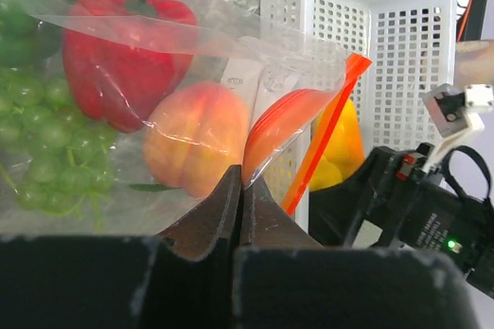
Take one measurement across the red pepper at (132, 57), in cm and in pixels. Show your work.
Physical size ≈ 8.0 cm
Edge pixels: (71, 10), (173, 89)
Apparent size = sqrt((173 - 71)^2 + (89 - 10)^2) = 129 px
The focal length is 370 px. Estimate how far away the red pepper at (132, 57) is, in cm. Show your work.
Depth = focal length * physical size / apparent size = 370 * 8.0 / 129 = 22.9 cm
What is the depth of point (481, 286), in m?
0.257
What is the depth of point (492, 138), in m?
0.719
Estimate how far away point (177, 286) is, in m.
0.046
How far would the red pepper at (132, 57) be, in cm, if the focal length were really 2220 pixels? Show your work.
Depth = focal length * physical size / apparent size = 2220 * 8.0 / 129 = 137.7 cm
